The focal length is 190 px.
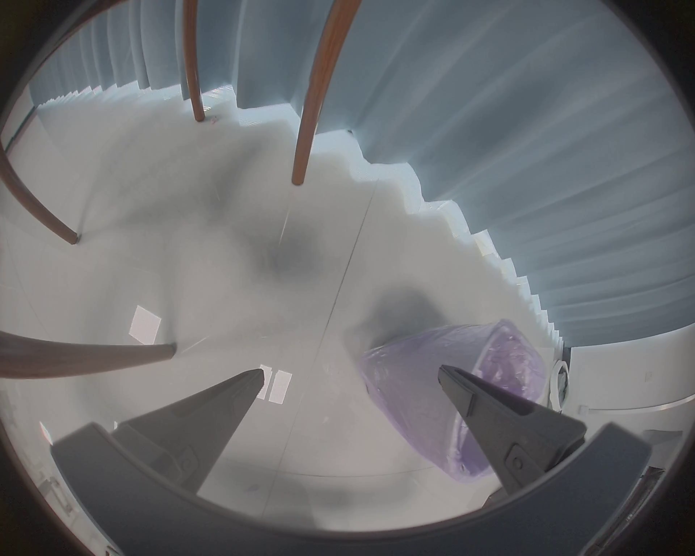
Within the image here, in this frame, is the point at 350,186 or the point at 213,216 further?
the point at 350,186

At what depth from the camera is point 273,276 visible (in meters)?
0.341

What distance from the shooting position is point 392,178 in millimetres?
512

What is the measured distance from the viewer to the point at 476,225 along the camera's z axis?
0.536m

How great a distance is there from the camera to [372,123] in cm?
36.8

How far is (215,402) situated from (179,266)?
349 mm

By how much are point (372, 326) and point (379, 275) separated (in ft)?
0.382

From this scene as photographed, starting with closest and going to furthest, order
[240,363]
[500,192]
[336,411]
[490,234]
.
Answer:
[240,363], [336,411], [500,192], [490,234]

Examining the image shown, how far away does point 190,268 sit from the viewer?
0.927 feet

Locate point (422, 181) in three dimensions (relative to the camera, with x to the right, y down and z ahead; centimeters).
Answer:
(21.8, -28.2, 48.7)

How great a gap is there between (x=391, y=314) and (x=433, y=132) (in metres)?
0.468

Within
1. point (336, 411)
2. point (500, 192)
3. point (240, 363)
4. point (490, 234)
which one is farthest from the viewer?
point (490, 234)

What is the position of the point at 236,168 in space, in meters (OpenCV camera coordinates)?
(-0.247, -0.247, 0.344)

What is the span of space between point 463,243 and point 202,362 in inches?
30.97

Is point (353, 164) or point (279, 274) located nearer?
point (279, 274)

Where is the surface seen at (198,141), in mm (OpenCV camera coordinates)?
(-358, -331, 312)

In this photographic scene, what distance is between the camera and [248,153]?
35.9 centimetres

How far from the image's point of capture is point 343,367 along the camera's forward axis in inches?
14.07

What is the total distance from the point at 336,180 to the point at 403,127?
0.199 meters

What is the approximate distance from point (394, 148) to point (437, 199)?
0.195 metres

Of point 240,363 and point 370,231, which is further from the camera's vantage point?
point 370,231

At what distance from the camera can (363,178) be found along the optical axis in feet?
1.535

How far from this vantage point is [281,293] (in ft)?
1.120
